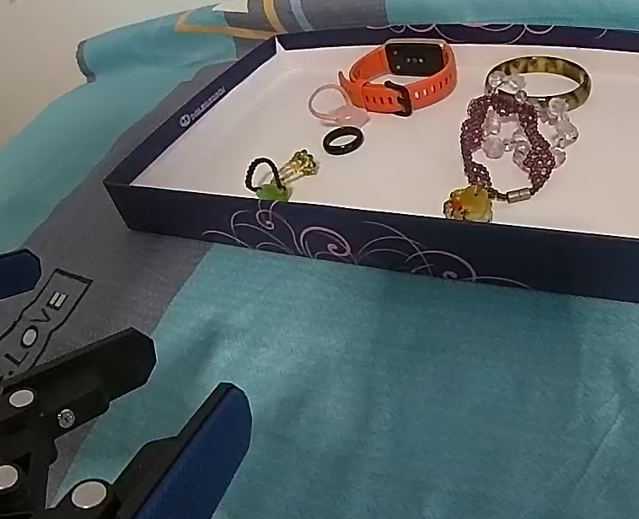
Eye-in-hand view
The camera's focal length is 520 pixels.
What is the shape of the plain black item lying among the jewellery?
A round ring
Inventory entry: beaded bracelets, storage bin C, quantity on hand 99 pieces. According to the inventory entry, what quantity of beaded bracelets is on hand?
99 pieces
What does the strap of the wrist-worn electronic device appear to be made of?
Silicone or rubber
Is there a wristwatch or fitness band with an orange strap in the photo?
Yes, there is.
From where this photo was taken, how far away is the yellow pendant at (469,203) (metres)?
0.199 meters.
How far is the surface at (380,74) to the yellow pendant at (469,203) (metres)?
Roughly 0.161 meters in a straight line.
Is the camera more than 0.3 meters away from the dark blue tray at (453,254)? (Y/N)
N
